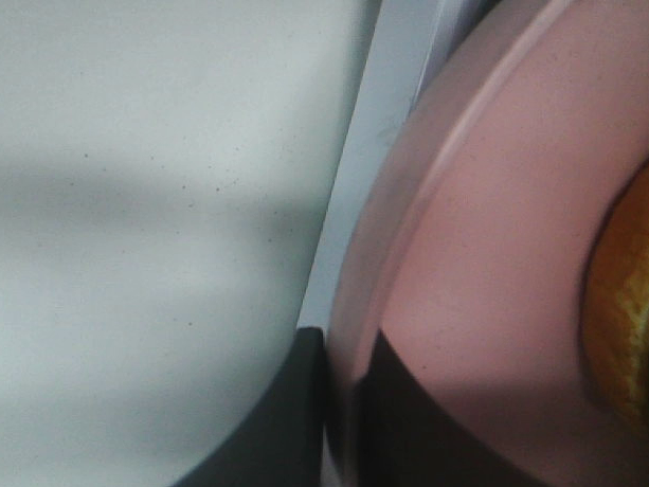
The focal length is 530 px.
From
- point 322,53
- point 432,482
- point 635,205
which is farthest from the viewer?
point 322,53

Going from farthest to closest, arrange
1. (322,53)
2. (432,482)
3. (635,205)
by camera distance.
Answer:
(322,53)
(635,205)
(432,482)

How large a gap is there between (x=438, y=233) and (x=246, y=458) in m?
0.067

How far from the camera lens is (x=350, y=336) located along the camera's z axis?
9.4 centimetres

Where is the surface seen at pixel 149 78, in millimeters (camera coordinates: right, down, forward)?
(-46, -43, 140)

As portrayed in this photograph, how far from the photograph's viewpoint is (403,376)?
0.092m

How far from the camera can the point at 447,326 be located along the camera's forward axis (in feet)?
0.420

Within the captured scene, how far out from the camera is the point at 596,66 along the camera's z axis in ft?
0.377

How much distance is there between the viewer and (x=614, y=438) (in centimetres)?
16.0

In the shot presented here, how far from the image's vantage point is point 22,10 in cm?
12.1

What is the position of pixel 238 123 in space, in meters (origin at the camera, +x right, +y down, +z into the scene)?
(-0.025, -0.035, 0.155)

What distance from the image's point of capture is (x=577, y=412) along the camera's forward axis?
0.154 meters

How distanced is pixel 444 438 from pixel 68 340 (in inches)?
4.58

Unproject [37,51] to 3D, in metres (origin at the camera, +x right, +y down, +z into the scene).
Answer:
(-0.068, -0.045, 0.125)

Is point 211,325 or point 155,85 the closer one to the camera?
point 155,85

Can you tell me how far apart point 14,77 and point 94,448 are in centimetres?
11.1

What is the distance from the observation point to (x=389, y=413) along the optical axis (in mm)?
82

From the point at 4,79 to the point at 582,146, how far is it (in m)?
0.136

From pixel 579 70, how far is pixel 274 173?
0.294ft

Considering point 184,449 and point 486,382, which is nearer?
point 486,382

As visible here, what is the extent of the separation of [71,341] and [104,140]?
58 millimetres

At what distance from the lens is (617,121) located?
0.126 metres
